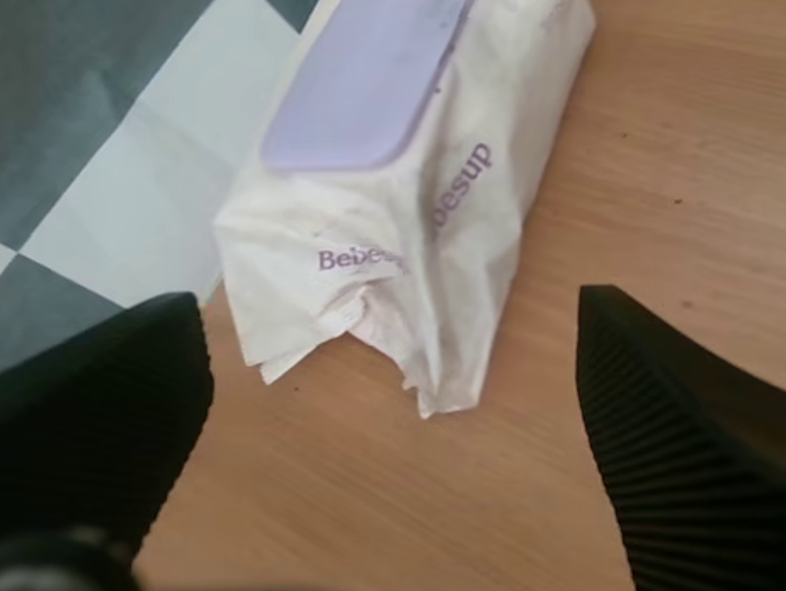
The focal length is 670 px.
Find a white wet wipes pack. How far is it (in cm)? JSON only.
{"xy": [388, 249], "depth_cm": 23.4}
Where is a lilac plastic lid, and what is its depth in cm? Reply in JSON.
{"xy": [351, 109], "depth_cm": 23.5}
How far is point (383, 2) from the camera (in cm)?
26.5
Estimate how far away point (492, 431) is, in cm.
25.0
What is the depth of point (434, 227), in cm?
23.4
